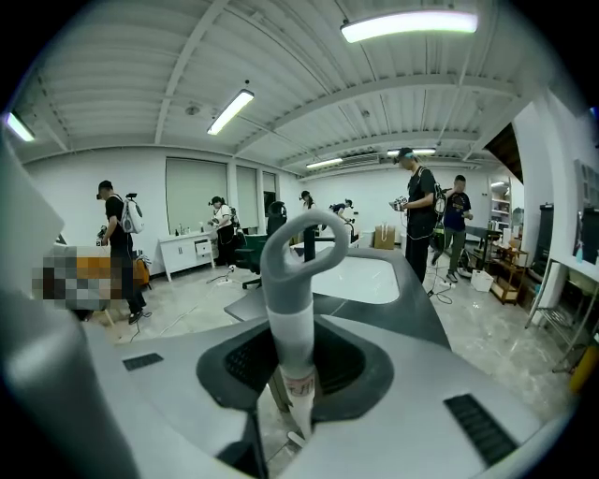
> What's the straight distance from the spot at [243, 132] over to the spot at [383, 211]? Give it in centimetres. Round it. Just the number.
423
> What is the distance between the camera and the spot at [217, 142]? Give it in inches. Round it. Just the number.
100
